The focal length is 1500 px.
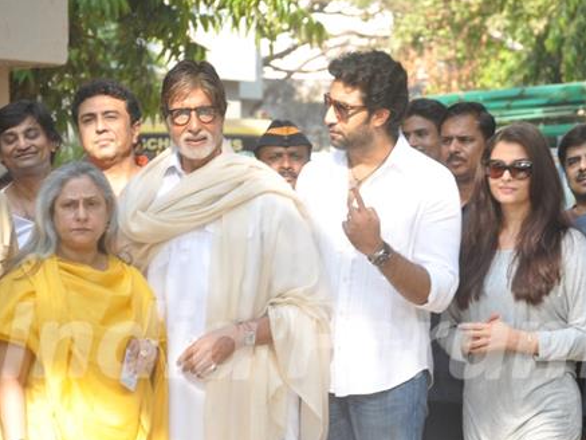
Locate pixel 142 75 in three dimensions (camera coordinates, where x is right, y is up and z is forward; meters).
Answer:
(-1.43, 1.37, 14.28)

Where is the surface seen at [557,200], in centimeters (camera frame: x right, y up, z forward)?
(104, 8, 588)

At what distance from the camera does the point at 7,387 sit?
17.2 feet

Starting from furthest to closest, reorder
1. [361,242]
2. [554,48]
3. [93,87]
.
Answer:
1. [554,48]
2. [93,87]
3. [361,242]

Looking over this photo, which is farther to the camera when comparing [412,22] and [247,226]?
[412,22]

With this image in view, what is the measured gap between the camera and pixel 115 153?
6570mm

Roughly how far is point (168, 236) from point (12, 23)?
5014mm

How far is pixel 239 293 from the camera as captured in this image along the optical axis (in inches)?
217

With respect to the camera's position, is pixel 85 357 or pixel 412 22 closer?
pixel 85 357

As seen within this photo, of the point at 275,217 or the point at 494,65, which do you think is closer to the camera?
the point at 275,217

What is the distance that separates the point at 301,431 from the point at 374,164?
1.05m

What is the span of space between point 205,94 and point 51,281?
914 millimetres

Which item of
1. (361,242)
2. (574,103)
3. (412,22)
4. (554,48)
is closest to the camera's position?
(361,242)

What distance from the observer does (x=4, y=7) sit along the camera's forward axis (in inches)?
399

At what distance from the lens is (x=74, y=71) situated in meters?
14.0

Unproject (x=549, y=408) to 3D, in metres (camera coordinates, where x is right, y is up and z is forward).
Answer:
(0.97, -0.71, 5.61)

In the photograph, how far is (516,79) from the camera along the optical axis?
94.7ft

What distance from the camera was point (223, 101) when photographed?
5.70 meters

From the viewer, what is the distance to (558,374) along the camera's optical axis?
5672 millimetres

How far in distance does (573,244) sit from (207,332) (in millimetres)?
1469

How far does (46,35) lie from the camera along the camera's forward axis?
34.1 feet

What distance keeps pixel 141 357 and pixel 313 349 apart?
2.06 feet

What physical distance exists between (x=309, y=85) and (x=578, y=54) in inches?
647
